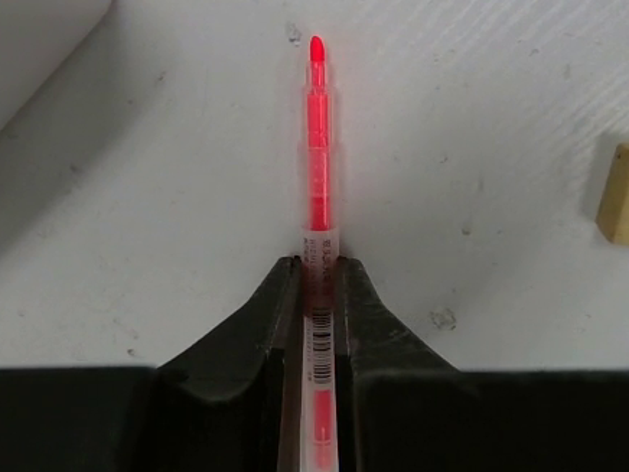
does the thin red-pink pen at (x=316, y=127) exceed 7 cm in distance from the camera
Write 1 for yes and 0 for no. 1
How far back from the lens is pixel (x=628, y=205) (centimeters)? Pixel (x=628, y=205) sits about 12.1 cm away.
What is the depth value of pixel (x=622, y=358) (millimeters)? It's 149 mm away.
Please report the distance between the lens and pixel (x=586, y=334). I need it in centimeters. Estimated at 14.8 cm.
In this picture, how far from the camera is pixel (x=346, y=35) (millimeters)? Roughly 126 mm.
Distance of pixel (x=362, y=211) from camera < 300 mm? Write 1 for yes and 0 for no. 1
